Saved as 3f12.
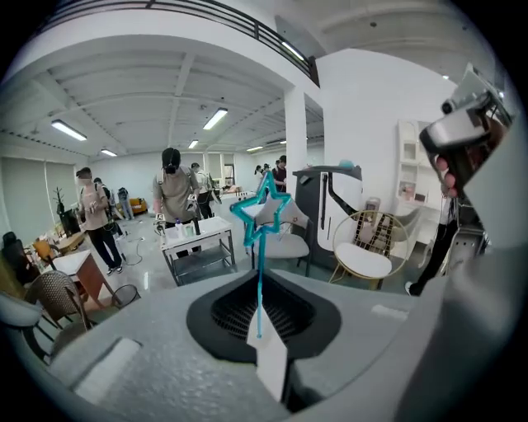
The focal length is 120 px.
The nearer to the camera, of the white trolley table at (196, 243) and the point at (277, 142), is the white trolley table at (196, 243).
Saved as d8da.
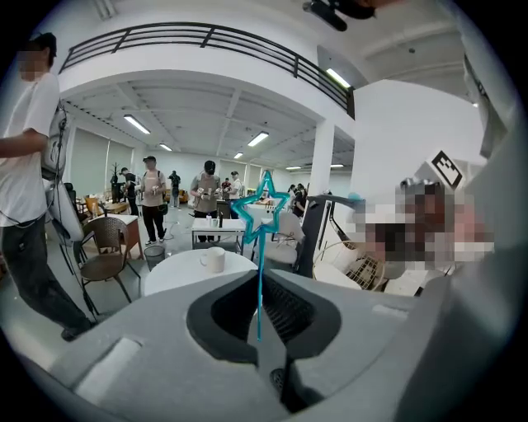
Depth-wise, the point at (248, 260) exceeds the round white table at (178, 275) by 0.21m.
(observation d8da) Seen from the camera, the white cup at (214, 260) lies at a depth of 0.50m.
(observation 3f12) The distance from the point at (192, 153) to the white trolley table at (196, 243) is 5.25m.
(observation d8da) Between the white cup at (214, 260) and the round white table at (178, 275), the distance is 0.17m.
